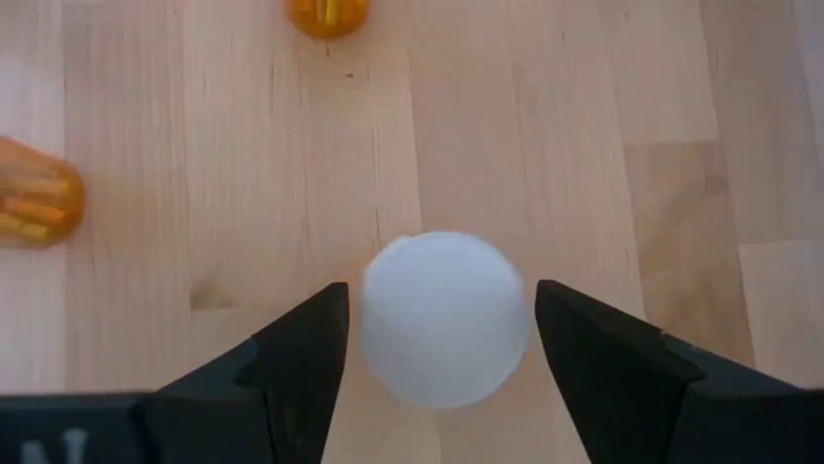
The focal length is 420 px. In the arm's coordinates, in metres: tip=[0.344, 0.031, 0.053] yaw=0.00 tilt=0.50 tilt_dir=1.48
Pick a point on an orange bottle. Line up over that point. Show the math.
Orange bottle: pixel (41, 184)
Spot straight below the gripper: (450, 306)
Error right in the picture ≈ -0.142 m
Error up in the picture ≈ 0.042 m
Picture right, in the arm's axes = (cos(yaw), sin(yaw)) = (cos(0.00), sin(0.00)) = (1.000, 0.000)
Picture up, in the arm's axes = (-sin(yaw), cos(yaw)) = (0.000, 1.000)
Move = error right * picture right + error up * picture up = -0.142 * (1.000, 0.000) + 0.042 * (0.000, 1.000) = (-0.142, 0.042) m
New position = tip + move = (0.344, 0.031) + (-0.142, 0.042) = (0.202, 0.073) m
Length of the move = sqrt((-0.142)^2 + 0.042^2) = 0.148 m
Already lined up (within 0.02 m)? 0.148 >= 0.02, so no
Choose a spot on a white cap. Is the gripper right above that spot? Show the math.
White cap: pixel (444, 321)
Spot straight below the gripper: (450, 306)
Error right in the picture ≈ -0.002 m
Error up in the picture ≈ -0.004 m
Picture right, in the arm's axes = (cos(yaw), sin(yaw)) = (cos(0.00), sin(0.00)) = (1.000, 0.000)
Picture up, in the arm's axes = (-sin(yaw), cos(yaw)) = (0.000, 1.000)
Move = error right * picture right + error up * picture up = -0.002 * (1.000, 0.000) + (-0.004) * (0.000, 1.000) = (-0.002, -0.004) m
New position = tip + move = (0.344, 0.031) + (-0.002, -0.004) = (0.342, 0.027) m
Length of the move = sqrt((-0.002)^2 + (-0.004)^2) = 0.004 m
Lined up (within 0.02 m)? 0.004 < 0.02, so yes
